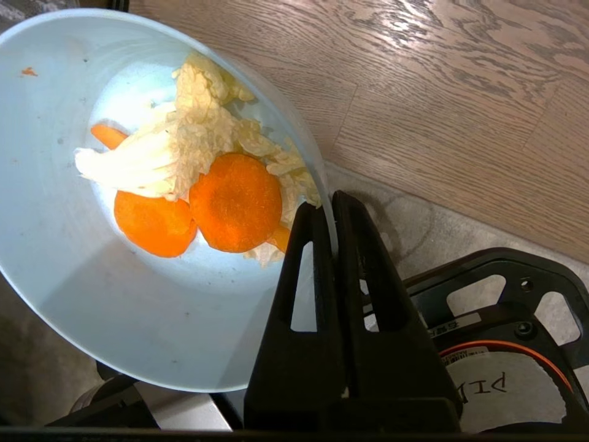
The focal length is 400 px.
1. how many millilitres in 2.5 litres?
2500 ml
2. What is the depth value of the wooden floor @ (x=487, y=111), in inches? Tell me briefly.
26.8 inches, roughly.
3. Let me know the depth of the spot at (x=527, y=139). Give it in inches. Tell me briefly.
Somewhere near 27.1 inches.
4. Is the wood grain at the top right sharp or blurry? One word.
Sharp
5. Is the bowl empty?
No, there are pieces of food in it.
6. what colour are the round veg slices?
bright orange
